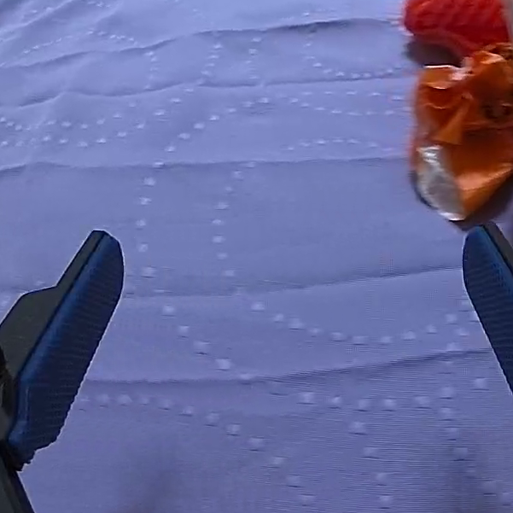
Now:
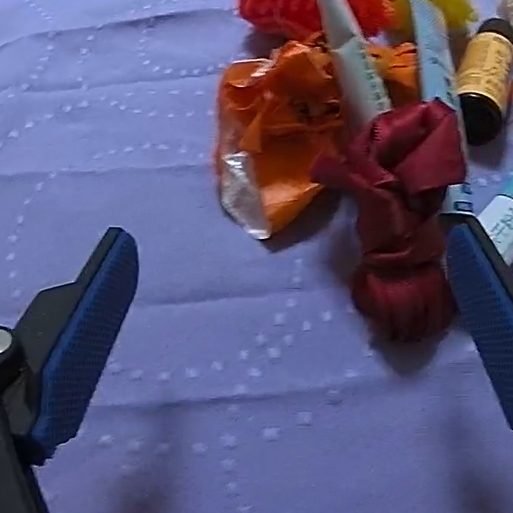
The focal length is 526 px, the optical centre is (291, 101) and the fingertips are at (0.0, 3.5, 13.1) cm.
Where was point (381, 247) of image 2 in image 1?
out of view
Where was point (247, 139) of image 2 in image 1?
[446, 134]
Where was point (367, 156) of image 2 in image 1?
out of view
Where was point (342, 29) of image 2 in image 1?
out of view
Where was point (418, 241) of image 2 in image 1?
out of view
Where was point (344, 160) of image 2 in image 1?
out of view
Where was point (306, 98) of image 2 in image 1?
[491, 100]
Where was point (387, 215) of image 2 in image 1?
out of view
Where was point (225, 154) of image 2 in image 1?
[421, 147]
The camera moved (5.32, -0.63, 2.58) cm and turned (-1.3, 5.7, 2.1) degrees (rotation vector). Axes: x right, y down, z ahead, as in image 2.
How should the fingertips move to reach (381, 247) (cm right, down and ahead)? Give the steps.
Match in image 1: out of view, so can't triangulate
Depth by eye ~ 14.0 cm
Right of the camera ~ 2.5 cm
Down from the camera ~ 4.0 cm
From the fingertips = (right, down, depth) - fingertips = (2.5, 4.0, 14.0) - (0.0, 3.5, 13.1) = (2.5, 0.5, 0.9) cm
Between the fingers? maybe
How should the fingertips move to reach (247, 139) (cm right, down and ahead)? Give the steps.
Match in image 1: (446, 134)
Lens distortion: small
With the camera's turn undone = (446, 134) rotated by (1.3, -5.7, -2.1) degrees = (391, 117)
Disparity in x = 391 - 247 = 144 px
Pixels from centre = 391 - 291 = 100 px
Depth = (focal length * move right - pixels from centre * move ahead) / disparity = (526 * 5.32 - 100 * 2.58) / 144 = (2798.32 - 258) / 144 = 2540.32 / 144 = 17.6 cm
Right of the camera = (x - centre x) * depth / focal length = (247 - 291) * 17.6 / 526 = -1.5 cm
Down from the camera = (y - centre y) * depth / focal length = (139 - 101) * 17.6 / 526 = 1.3 cm
From the fingertips = (right, down, depth) - fingertips = (-1.5, 1.3, 17.6) - (0.0, 3.5, 13.1) = (-1.5, -2.2, 4.5) cm
Between the fingers? no
